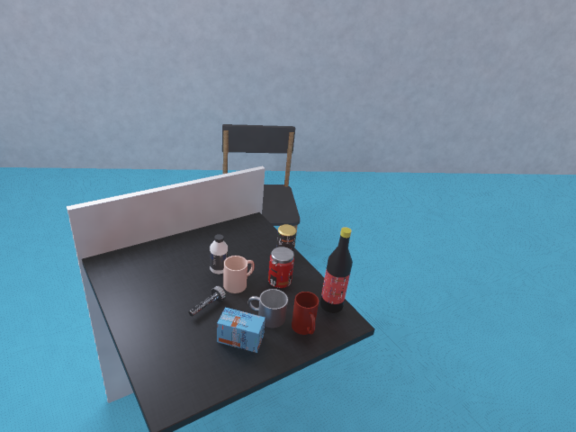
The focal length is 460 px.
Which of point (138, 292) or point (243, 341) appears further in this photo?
point (138, 292)

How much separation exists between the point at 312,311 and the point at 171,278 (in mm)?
510

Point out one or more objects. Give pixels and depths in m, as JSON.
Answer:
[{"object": "bottle", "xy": [337, 274], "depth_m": 1.377}, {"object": "can", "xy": [286, 237], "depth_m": 1.597}, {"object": "box", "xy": [240, 329], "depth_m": 1.271}]

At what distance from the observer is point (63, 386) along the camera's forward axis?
6.776 feet

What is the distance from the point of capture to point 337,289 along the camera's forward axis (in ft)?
4.620

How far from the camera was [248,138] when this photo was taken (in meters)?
2.632

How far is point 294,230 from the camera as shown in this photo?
1.615 metres

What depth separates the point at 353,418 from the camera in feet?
6.765

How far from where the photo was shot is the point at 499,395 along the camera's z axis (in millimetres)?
2239

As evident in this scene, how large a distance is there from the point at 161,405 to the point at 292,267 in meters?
0.580

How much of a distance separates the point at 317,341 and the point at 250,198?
0.706 meters

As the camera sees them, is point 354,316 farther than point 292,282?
No

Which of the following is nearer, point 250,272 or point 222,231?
point 250,272

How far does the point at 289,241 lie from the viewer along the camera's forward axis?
161.0 cm

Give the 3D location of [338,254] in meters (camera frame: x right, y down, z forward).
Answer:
(0.152, 0.114, 1.358)

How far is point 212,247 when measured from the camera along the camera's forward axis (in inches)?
60.01

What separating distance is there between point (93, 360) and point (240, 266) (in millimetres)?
1153

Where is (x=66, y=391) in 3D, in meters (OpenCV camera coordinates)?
(-0.998, 0.787, 2.048)
